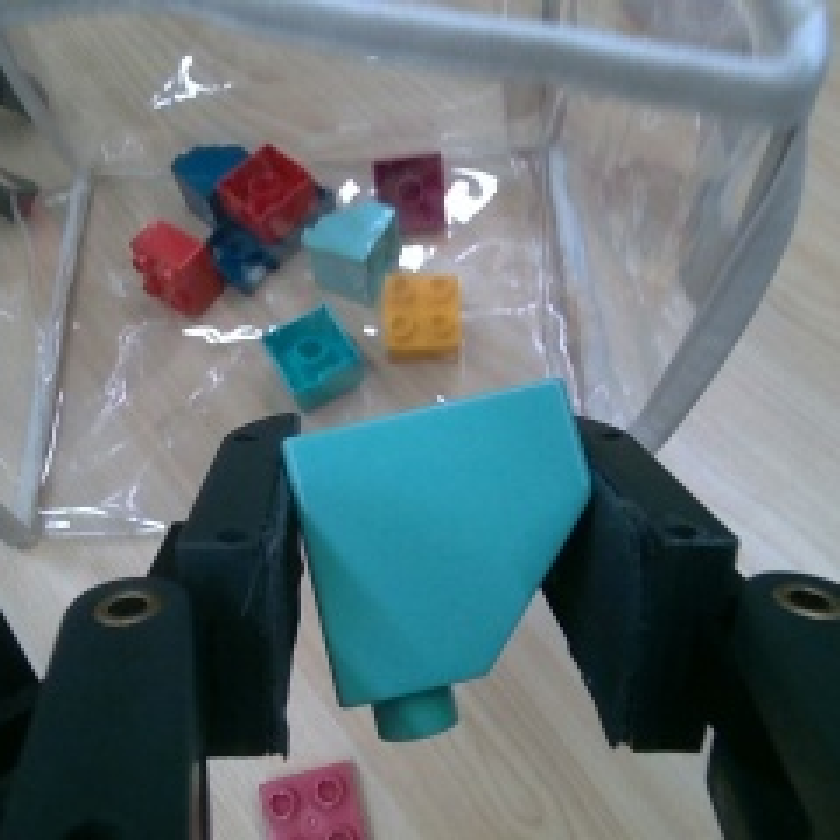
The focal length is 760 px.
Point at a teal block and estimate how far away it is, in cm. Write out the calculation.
Pixel: (442, 491)
Edge pixels: (424, 412), (482, 672)
Apparent size = sqrt((482 - 424)**2 + (672 - 412)**2) = 266 px
True size ~ 2.9 cm
Depth = focal length * true size / apparent size = 760 * 2.9 / 266 = 8.3 cm
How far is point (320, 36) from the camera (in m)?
0.131
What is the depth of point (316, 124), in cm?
39.6
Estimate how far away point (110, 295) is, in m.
0.363
